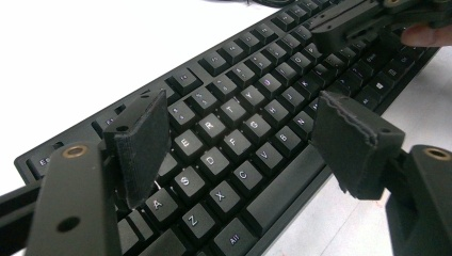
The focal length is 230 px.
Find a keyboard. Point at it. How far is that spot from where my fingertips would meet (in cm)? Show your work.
Where the fingertips would meet: pixel (236, 118), depth ≈ 10.8 cm
Keyboard: pixel (243, 171), depth ≈ 13.7 cm
Ahead = object depth − fingertip depth = 13.7 − 10.8 = 2.9 cm
Right of the fingertips ≈ 0.6 cm
Down from the fingertips ≈ 3.0 cm
Distance = √(ahead² + right² + down²) = √(2.9² + 0.6² + 3.0²) = 4.2 cm
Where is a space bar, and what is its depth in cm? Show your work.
Location: (272, 202)
Edge pixels: (274, 179), (294, 199)
Size in pixels = √((294 − 274)² + (199 − 179)²) = 28 px
True size ≈ 1.6 cm
Depth = focal length × true size ÷ size in pixels = 230 × 1.6 ÷ 28 = 13.1 cm
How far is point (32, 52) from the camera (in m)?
0.18
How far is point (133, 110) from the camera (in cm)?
9.0
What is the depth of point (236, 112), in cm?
15.5
